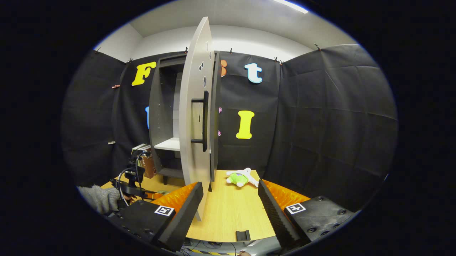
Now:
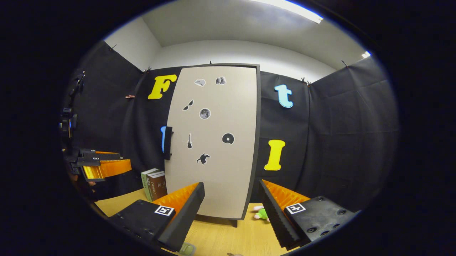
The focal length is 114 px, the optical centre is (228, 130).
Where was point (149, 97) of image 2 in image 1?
[132, 84]
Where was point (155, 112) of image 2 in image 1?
[139, 95]
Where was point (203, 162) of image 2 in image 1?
hidden
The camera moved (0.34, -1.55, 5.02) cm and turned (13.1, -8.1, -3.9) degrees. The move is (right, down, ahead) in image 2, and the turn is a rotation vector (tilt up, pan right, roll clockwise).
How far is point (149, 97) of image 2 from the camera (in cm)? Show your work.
Match in image 1: (132, 84)
Lens distortion: too large to triangulate
Estimated depth ~ 89.1 cm
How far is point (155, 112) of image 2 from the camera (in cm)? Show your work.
Match in image 1: (139, 95)
Lens distortion: too large to triangulate
Estimated depth ~ 88.2 cm
